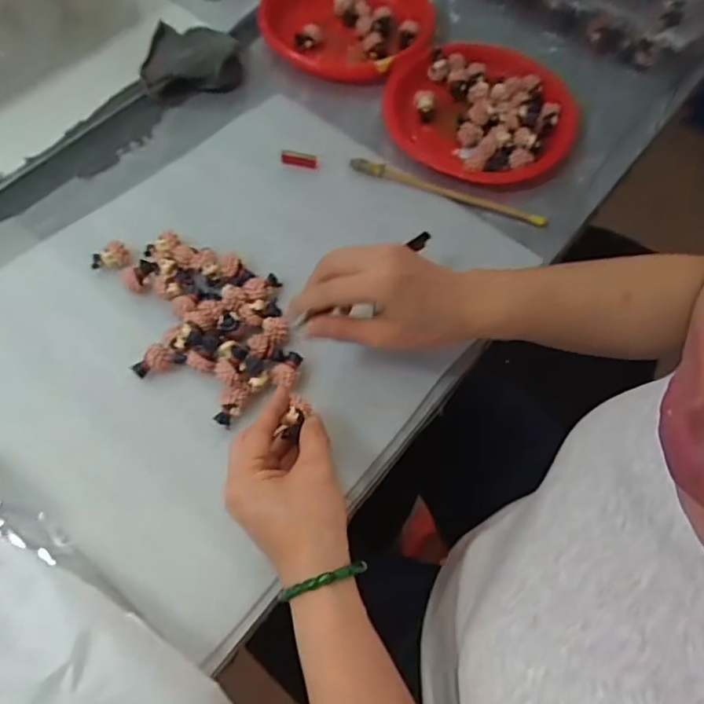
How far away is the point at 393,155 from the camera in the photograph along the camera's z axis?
546mm

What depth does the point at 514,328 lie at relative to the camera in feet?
1.339

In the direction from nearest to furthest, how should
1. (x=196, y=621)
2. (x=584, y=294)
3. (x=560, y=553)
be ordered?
(x=560, y=553)
(x=196, y=621)
(x=584, y=294)

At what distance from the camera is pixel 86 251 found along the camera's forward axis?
48.2cm

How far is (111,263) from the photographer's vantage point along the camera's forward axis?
475 millimetres

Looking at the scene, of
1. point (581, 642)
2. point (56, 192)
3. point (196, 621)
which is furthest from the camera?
point (56, 192)

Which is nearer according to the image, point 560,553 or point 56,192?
point 560,553

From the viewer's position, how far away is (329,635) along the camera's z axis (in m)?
0.325

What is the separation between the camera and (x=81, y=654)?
0.311 m

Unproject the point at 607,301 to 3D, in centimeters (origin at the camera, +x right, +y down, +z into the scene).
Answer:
(18.1, -3.6, 41.2)

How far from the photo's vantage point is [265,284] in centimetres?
46.2

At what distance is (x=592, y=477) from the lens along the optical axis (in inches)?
12.26

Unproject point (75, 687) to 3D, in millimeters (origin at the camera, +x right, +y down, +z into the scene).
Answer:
(-144, 174, 303)

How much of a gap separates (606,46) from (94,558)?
69.2 cm

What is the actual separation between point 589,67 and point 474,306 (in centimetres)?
38.9

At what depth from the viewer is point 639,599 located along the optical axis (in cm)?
22.8

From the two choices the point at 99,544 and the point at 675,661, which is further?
the point at 99,544

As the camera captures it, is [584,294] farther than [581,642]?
Yes

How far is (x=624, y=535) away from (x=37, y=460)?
0.385m

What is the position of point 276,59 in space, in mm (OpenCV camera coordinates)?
(-78, -305, 607)

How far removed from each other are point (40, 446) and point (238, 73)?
405 millimetres

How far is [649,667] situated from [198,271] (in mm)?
388
